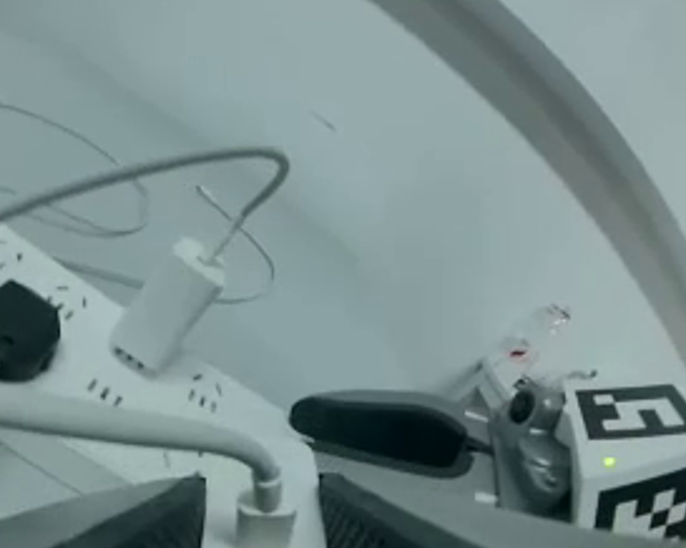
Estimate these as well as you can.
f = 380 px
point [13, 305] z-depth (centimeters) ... 10.9
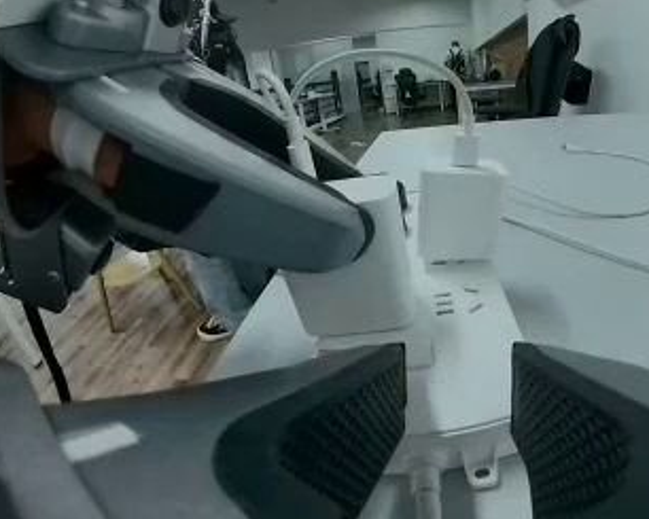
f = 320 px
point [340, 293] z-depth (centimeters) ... 14.0
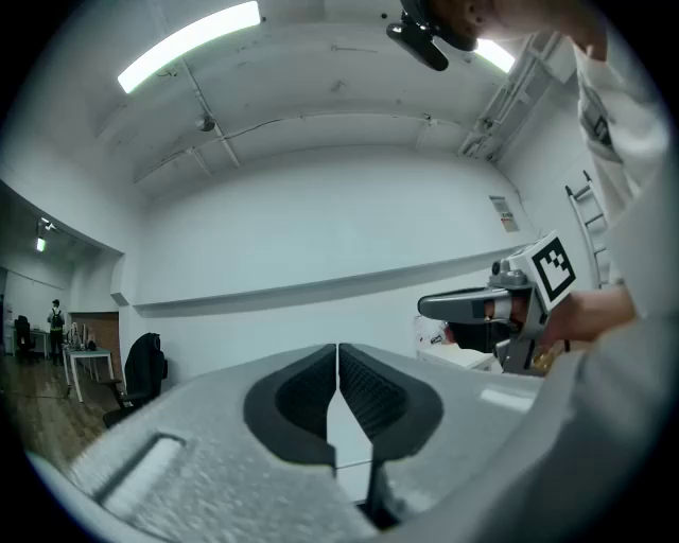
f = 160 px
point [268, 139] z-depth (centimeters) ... 148.1
